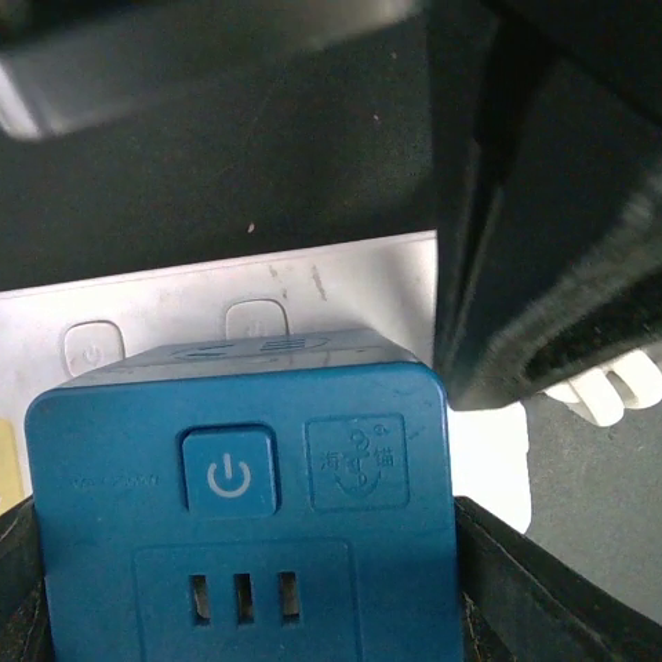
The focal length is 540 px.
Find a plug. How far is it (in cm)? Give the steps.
Position in the image: (244, 495)
Opposite edges: (39, 519), (450, 492)
Apparent size = sqrt((450 - 39)^2 + (519 - 492)^2) = 412 px
Actual size ≈ 5.9 cm
Depth = focal length * actual size / apparent size = 540 * 5.9 / 412 = 7.7 cm
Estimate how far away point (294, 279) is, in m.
0.132
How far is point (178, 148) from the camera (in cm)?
15.9
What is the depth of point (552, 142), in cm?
6.1
